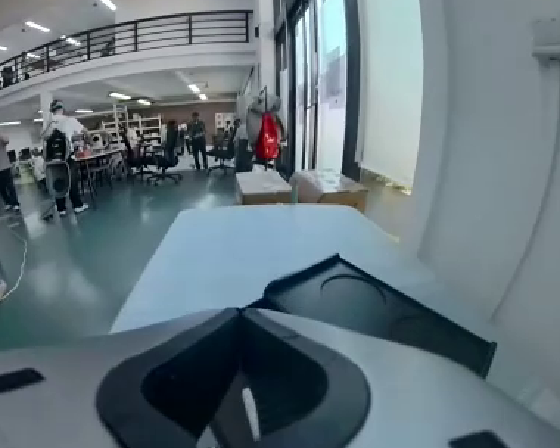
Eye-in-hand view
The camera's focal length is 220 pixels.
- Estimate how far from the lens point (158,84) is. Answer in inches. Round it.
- About 176 in.
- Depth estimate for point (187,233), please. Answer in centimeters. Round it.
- About 58 cm.
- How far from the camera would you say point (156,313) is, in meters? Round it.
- About 0.32 m.
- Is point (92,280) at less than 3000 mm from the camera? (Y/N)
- Y.
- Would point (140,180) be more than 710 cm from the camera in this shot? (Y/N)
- N.
